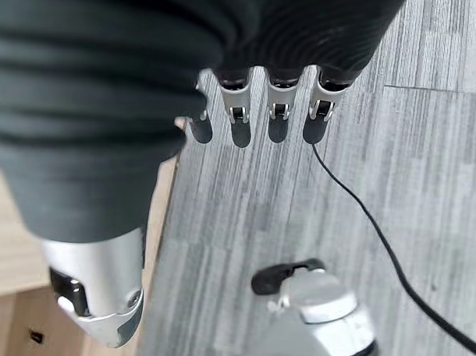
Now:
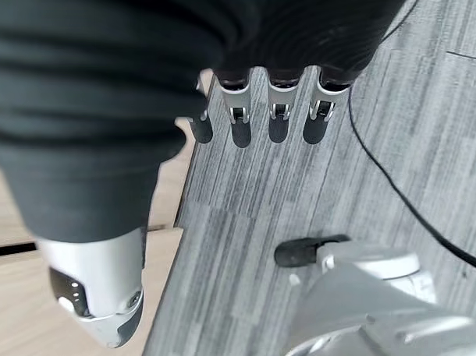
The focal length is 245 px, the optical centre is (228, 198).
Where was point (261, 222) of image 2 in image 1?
[237, 252]
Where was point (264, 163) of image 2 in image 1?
[234, 198]
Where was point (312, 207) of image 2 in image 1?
[282, 234]
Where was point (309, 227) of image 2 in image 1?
[281, 254]
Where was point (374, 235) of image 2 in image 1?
[343, 256]
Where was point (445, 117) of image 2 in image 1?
[392, 142]
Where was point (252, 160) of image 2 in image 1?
[223, 197]
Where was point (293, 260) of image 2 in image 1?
[269, 288]
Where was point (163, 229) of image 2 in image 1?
hidden
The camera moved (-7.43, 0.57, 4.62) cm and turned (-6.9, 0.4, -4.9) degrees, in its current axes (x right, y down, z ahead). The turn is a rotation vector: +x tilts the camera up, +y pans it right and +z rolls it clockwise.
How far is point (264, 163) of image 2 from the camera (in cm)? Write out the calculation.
Same point in image 1: (234, 198)
Lens distortion: small
Without the rotation = (234, 198) rotated by (6.9, -0.4, 4.9) degrees = (234, 169)
Shift in x = 234 - 264 = -30 px
Pixels from centre = 234 - 228 = 6 px
Depth = (focal length * move right - pixels from centre * move ahead) / shift = (245 * (-7.43) - 6 * 4.62) / (-30) = (-1820.35 - 27.72) / (-30) = -1848.07 / (-30) = 61.6 cm
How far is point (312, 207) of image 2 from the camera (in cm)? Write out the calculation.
Same point in image 1: (282, 234)
Lens distortion: small
Without the rotation = (282, 234) rotated by (6.9, -0.4, 4.9) degrees = (278, 209)
Shift in x = 278 - 312 = -34 px
Pixels from centre = 278 - 228 = 50 px
Depth = (focal length * move right - pixels from centre * move ahead) / shift = (245 * (-7.43) - 50 * 4.62) / (-34) = (-1820.35 - 231) / (-34) = -2051.35 / (-34) = 60.3 cm
